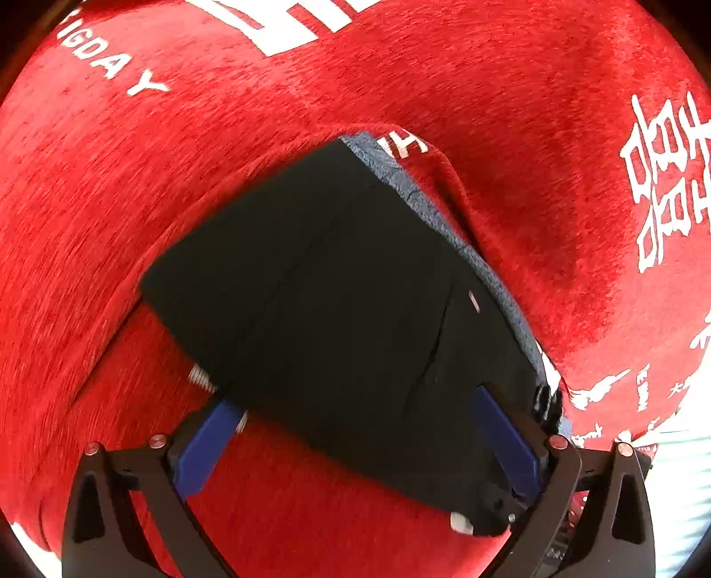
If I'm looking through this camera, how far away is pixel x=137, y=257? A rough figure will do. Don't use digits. ninety-seven millimetres
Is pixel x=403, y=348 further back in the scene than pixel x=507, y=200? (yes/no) no
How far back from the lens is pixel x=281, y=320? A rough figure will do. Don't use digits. one hundred eight millimetres
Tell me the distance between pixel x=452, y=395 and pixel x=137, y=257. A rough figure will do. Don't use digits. one hundred ninety millimetres
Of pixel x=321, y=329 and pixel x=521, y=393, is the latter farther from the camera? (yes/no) yes
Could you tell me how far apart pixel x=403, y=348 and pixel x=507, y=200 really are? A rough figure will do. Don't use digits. two hundred seven millimetres
